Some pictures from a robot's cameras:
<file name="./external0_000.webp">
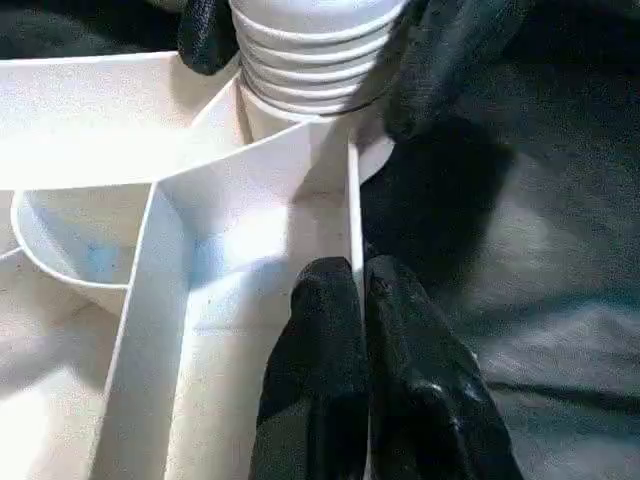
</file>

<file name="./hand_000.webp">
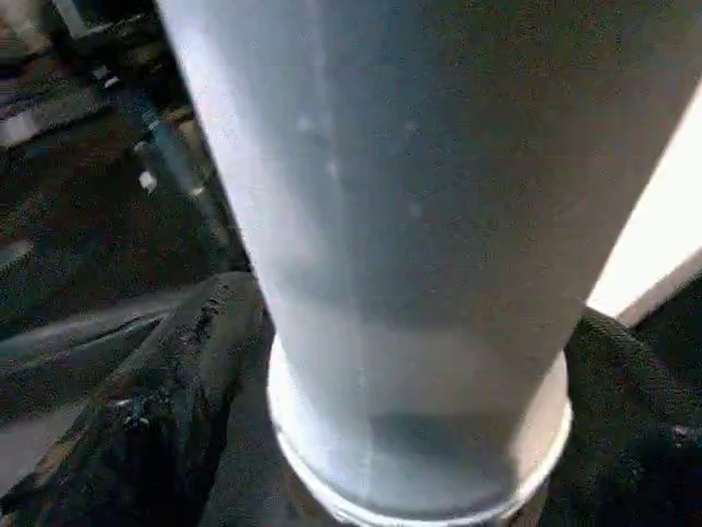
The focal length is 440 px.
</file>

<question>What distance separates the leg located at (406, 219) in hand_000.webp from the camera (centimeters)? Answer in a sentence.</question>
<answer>The distance between the lens and the leg located at (406, 219) in hand_000.webp is 4.4 cm.</answer>
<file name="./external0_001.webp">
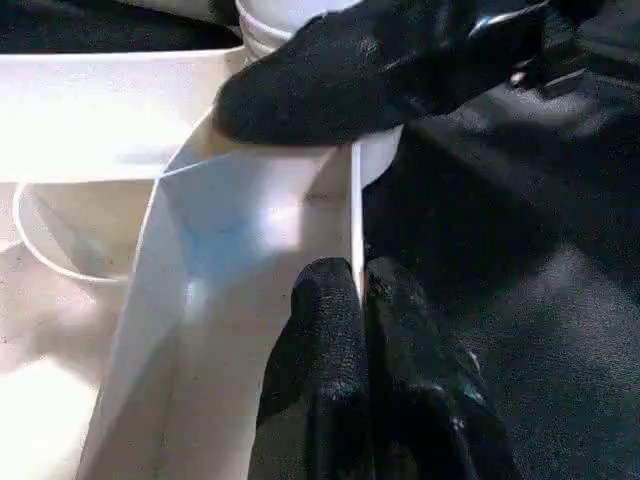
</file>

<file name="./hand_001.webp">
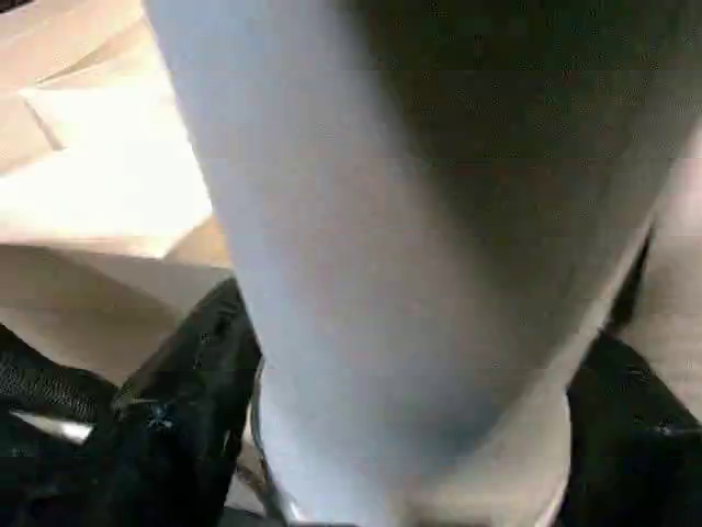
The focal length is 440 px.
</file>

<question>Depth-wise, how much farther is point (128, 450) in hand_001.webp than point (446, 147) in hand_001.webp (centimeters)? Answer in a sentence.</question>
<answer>The distance from the camera to point (128, 450) in hand_001.webp exceeds that to point (446, 147) in hand_001.webp by 2.0 cm.</answer>
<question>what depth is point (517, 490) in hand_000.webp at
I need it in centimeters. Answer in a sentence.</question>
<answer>Point (517, 490) in hand_000.webp lies at roughly 7.3 cm from the camera.</answer>
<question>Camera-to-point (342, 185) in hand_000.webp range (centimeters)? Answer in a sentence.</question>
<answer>Point (342, 185) in hand_000.webp sits 4.4 cm from the camera.</answer>
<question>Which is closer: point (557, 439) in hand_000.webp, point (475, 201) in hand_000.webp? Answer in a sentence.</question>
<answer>Between point (557, 439) in hand_000.webp and point (475, 201) in hand_000.webp, the one that comes first in depth is point (475, 201) in hand_000.webp.</answer>
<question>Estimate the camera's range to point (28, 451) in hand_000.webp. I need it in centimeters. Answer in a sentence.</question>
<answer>Along the camera's viewing axis, point (28, 451) in hand_000.webp is 12.0 cm out.</answer>
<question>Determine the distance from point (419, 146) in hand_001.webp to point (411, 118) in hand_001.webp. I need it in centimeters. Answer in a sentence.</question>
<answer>Going straight from point (419, 146) in hand_001.webp to point (411, 118) in hand_001.webp covers 0.3 cm.</answer>
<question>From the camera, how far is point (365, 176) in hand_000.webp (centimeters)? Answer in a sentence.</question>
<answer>Point (365, 176) in hand_000.webp lies at roughly 4.2 cm from the camera.</answer>
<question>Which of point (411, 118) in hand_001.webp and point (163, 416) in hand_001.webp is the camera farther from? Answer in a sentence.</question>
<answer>Between point (411, 118) in hand_001.webp and point (163, 416) in hand_001.webp, the one lying at greater depth is point (163, 416) in hand_001.webp.</answer>
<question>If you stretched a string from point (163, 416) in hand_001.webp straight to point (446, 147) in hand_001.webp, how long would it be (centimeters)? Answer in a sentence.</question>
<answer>As the crow flies, point (163, 416) in hand_001.webp to point (446, 147) in hand_001.webp is 5.6 cm.</answer>
